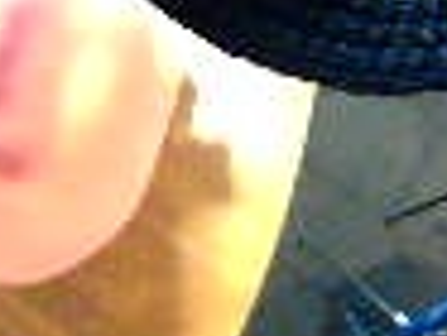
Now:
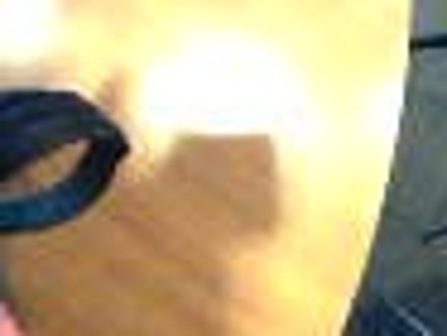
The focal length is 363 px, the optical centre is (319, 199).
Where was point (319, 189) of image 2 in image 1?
[242, 160]
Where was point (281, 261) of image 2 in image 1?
[214, 212]
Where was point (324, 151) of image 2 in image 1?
[245, 132]
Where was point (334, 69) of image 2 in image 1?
[252, 73]
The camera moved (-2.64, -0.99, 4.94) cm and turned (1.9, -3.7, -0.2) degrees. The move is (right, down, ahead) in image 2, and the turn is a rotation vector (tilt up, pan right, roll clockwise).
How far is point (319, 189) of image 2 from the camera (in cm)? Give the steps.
Same point in image 1: (242, 160)
Lens distortion: small
Without the rotation = (242, 160) rotated by (-1.9, 3.7, 0.2) degrees = (267, 172)
Disparity in x = 267 - 319 = -52 px
Pixels from centre = 267 - 319 = -52 px
Depth = (focal length * move right - pixels from centre * move ahead) / disparity = (363 * (-2.64) - (-52) * 4.94) / (-52) = (-958.32 - (-256.88)) / (-52) = -701.44 / (-52) = 13.5 cm
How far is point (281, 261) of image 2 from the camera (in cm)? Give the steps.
Same point in image 1: (214, 212)
Lens distortion: small
Without the rotation = (214, 212) rotated by (-1.9, 3.7, 0.2) degrees = (239, 223)
Disparity in x = 239 - 281 = -42 px
Pixels from centre = 239 - 319 = -80 px
Depth = (focal length * move right - pixels from centre * move ahead) / disparity = (363 * (-2.64) - (-80) * 4.94) / (-42) = (-958.32 - (-395.2)) / (-42) = -563.12 / (-42) = 13.4 cm
